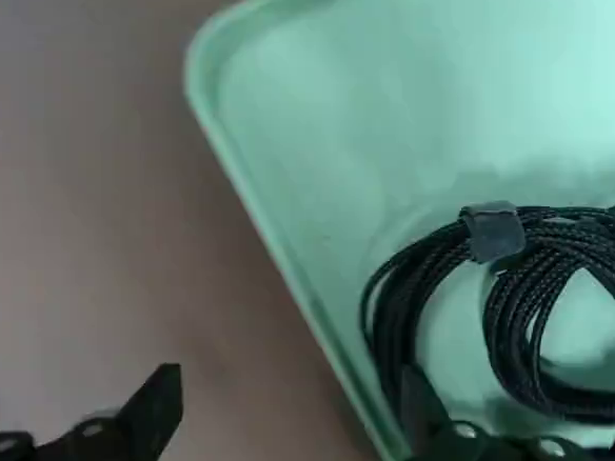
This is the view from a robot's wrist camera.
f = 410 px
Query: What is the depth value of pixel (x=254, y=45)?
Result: 20.6cm
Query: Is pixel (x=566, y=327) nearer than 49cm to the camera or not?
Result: yes
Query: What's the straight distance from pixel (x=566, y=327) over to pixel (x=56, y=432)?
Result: 29.4cm
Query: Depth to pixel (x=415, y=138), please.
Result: 21.5cm
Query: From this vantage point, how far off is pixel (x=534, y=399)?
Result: 22.0cm
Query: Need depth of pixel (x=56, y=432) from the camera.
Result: 22.3cm
